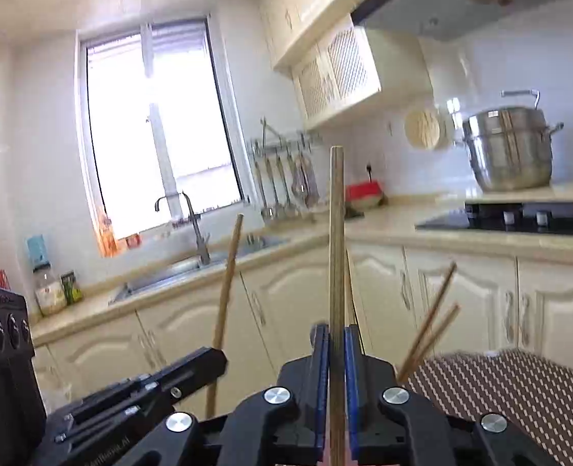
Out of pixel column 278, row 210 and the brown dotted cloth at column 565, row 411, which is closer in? That would be the brown dotted cloth at column 565, row 411.
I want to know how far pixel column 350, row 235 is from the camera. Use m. Its depth is about 1.229m.
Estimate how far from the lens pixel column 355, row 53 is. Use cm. 125.4cm.
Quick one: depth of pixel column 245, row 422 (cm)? Around 6.5cm.
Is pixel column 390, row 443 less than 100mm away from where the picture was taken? Yes.
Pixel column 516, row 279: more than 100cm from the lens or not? No.
